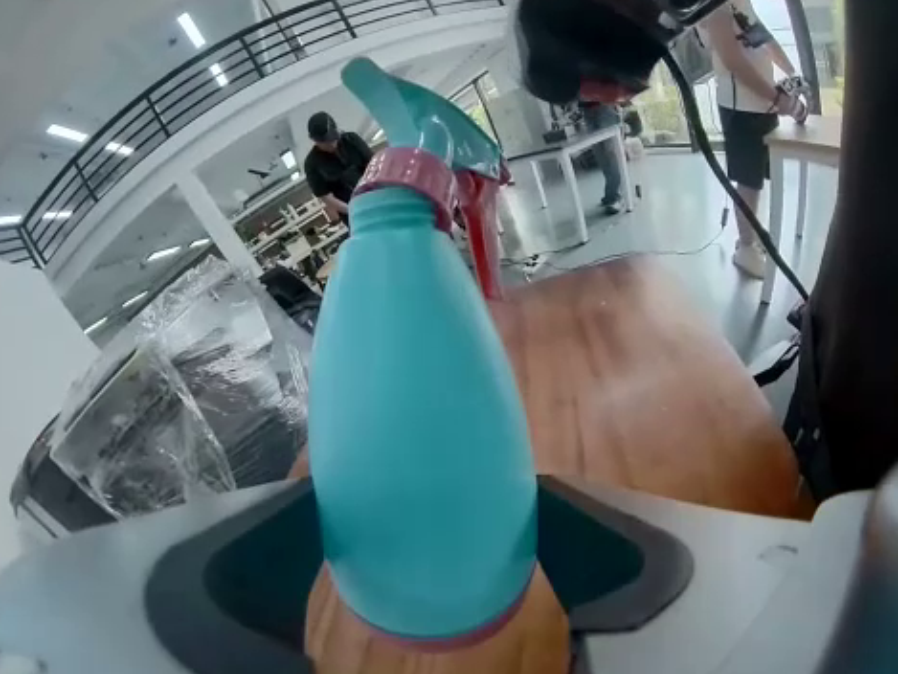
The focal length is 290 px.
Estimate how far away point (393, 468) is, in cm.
6.1
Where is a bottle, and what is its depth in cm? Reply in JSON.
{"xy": [424, 481], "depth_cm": 6.1}
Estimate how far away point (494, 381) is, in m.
0.070
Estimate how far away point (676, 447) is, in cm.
19.9
